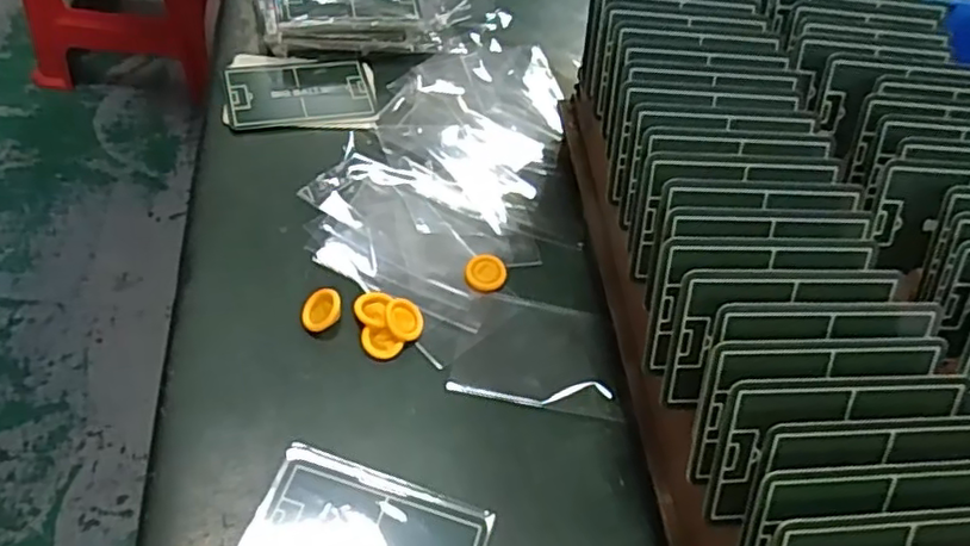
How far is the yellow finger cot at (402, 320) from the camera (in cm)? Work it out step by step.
Endpoints: (404, 298), (404, 342)
Actual size ≈ 2.0 cm
Size in the image = 342 − 298 = 44 px
Focal length ≈ 720 px
Depth = focal length × actual size ÷ size in the image = 720 × 2.0 ÷ 44 = 32.7 cm
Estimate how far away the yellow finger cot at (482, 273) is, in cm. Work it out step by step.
Endpoints: (463, 273), (507, 273)
Actual size ≈ 2.2 cm
Size in the image = 507 − 463 = 44 px
Depth = focal length × actual size ÷ size in the image = 720 × 2.2 ÷ 44 = 36.0 cm
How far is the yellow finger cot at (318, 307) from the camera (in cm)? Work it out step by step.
Endpoints: (320, 288), (320, 333)
Actual size ≈ 2.1 cm
Size in the image = 333 − 288 = 45 px
Depth = focal length × actual size ÷ size in the image = 720 × 2.1 ÷ 45 = 33.6 cm
